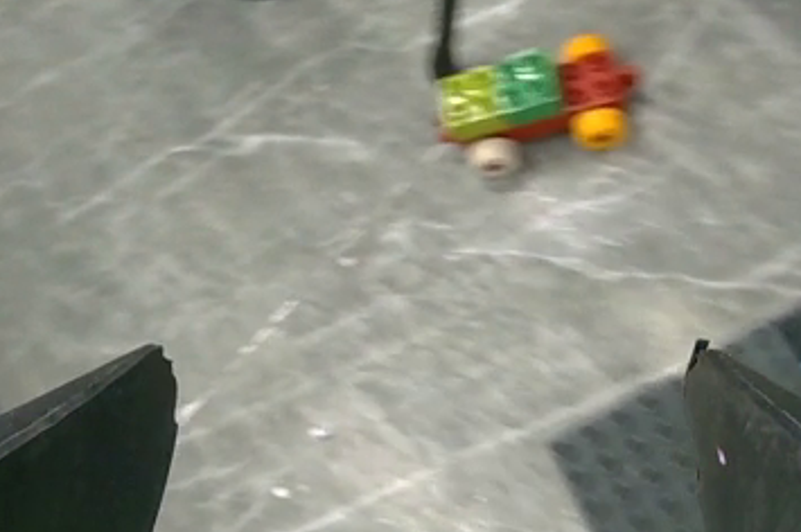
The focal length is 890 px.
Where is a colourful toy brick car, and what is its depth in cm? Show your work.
Position in the image: (499, 107)
Endpoints: (440, 132), (636, 81)
Span in the image = sqrt((636 - 440)^2 + (132 - 81)^2) = 203 px
True span ≈ 11.4 cm
Depth = focal length * true span / span in the image = 890 * 11.4 / 203 = 50.0 cm
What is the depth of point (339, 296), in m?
0.544
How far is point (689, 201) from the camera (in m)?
0.482
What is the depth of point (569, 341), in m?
0.483
